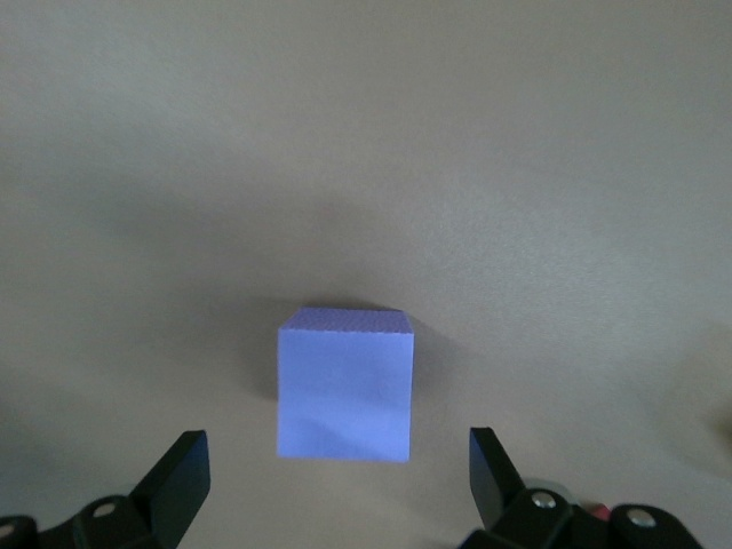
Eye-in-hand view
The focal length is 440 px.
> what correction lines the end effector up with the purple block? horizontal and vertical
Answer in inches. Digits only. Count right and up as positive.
[0.0, 0.8]
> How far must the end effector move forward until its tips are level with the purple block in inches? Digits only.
1.2
